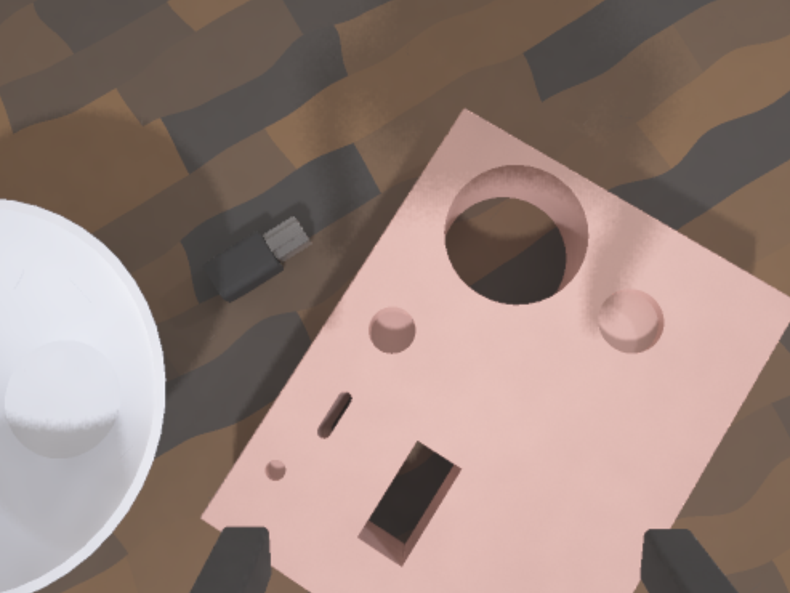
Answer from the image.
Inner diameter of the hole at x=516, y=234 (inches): 2.0
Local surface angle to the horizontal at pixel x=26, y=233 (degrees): 61
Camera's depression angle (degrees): 80
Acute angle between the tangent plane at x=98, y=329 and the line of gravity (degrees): 38
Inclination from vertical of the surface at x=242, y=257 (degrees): 90
